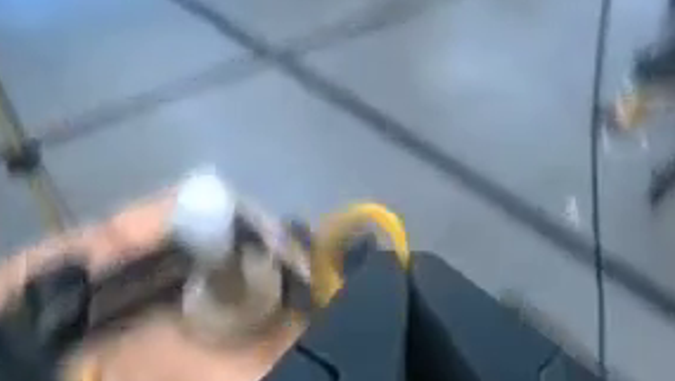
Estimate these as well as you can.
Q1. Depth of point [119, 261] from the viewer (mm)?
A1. 791 millimeters.

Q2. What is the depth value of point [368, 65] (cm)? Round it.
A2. 297 centimeters.

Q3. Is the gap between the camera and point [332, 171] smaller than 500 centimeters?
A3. Yes.

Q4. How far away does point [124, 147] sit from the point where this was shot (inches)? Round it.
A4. 104 inches.

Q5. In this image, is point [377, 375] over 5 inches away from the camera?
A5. No.

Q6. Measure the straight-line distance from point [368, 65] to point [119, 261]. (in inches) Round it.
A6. 90 inches.

